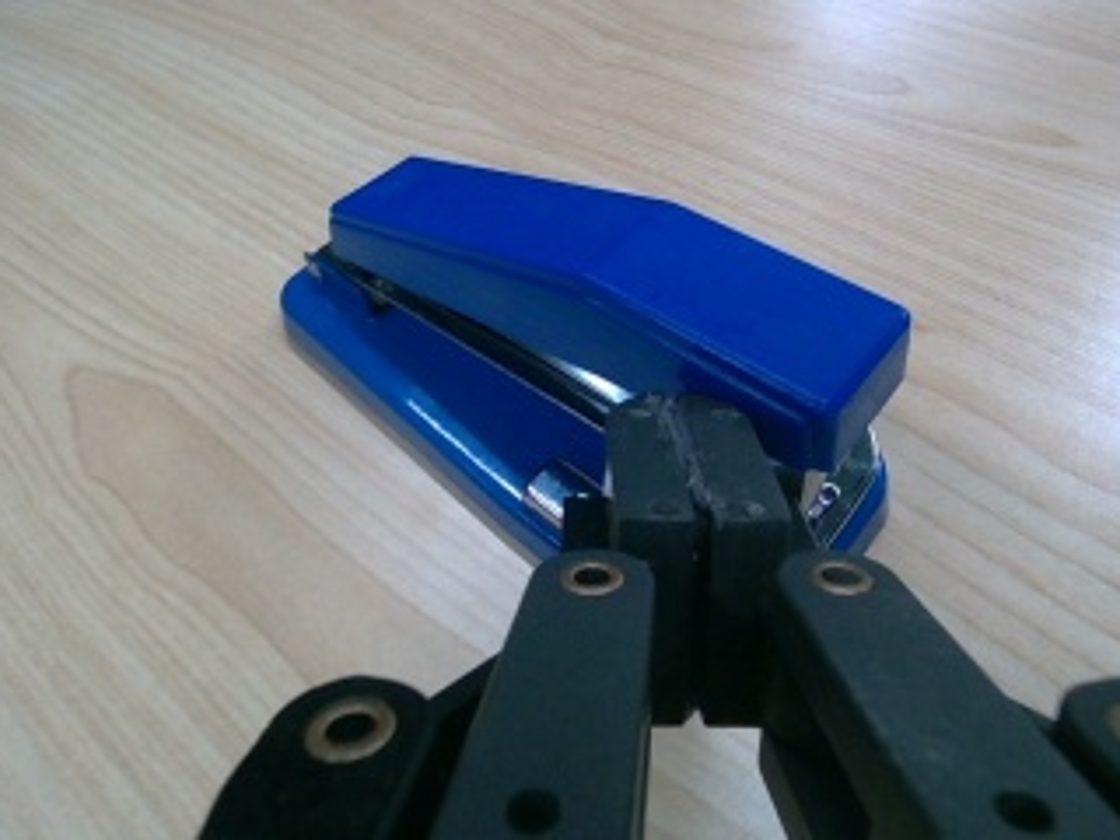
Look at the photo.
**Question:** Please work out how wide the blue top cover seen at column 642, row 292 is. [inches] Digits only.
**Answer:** 1.1

